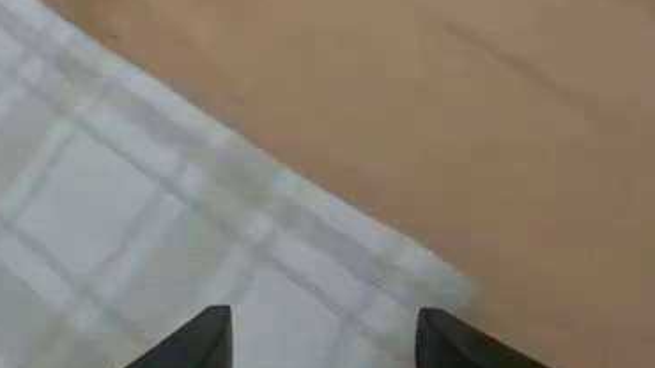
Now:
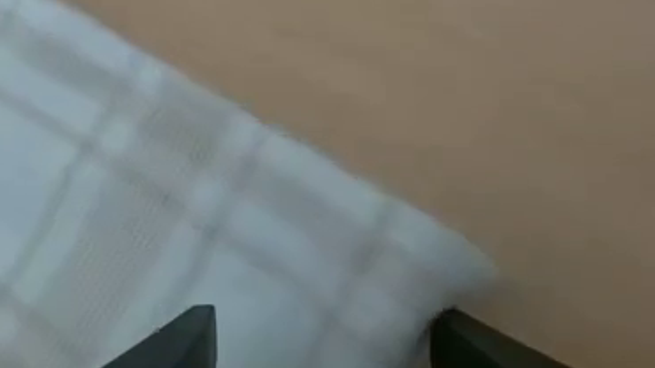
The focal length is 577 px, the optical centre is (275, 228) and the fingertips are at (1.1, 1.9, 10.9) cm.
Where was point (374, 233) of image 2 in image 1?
[385, 259]
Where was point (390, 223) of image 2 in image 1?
[397, 252]
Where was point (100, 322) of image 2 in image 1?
[165, 319]
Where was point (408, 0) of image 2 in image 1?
[418, 103]
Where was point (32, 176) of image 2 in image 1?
[120, 203]
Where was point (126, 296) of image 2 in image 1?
[188, 300]
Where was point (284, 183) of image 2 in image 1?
[317, 219]
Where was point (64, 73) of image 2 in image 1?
[152, 129]
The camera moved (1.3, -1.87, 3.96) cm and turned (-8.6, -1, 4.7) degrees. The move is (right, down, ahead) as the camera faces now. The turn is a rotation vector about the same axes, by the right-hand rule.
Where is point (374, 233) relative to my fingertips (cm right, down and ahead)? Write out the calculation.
In image 1: (385, 259)
Lens distortion: small
Corrected for the turn = (385, 259) rotated by (8.6, 1, -4.7) degrees = (395, 163)
Parallax in y = 163 - 233 = -70 px
Pixels from centre = 163 - 228 = -65 px
Depth = (focal length * move down - pixels from centre * move ahead) / parallax = (577 * (-1.87) - (-65) * 3.96) / (-70) = (-1078.99 - (-257.4)) / (-70) = -821.59 / (-70) = 11.7 cm
Right of the camera = (x - centre x) * depth / focal length = (374 - 275) * 11.7 / 577 = 2.0 cm
Down from the camera = (y - centre y) * depth / focal length = (233 - 228) * 11.7 / 577 = 0.1 cm
Offset = (right, down, depth) - fingertips = (2.0, 0.1, 11.7) - (1.1, 1.9, 10.9) = (0.9, -1.8, 0.8) cm
Between the fingers? maybe
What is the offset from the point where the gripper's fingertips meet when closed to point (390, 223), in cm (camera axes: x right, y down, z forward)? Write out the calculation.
In image 1: (397, 252)
Lens distortion: small
Corrected for the turn = (397, 252) rotated by (8.6, 1, -4.7) degrees = (406, 155)
Parallax in y = 155 - 223 = -68 px
Pixels from centre = 155 - 228 = -73 px
Depth = (focal length * move down - pixels from centre * move ahead) / parallax = (577 * (-1.87) - (-73) * 3.96) / (-68) = (-1078.99 - (-289.08)) / (-68) = -789.91 / (-68) = 11.6 cm
Right of the camera = (x - centre x) * depth / focal length = (390 - 275) * 11.6 / 577 = 2.3 cm
Down from the camera = (y - centre y) * depth / focal length = (223 - 228) * 11.6 / 577 = -0.1 cm
Offset = (right, down, depth) - fingertips = (2.3, -0.1, 11.6) - (1.1, 1.9, 10.9) = (1.2, -2.0, 0.7) cm
Between the fingers? maybe
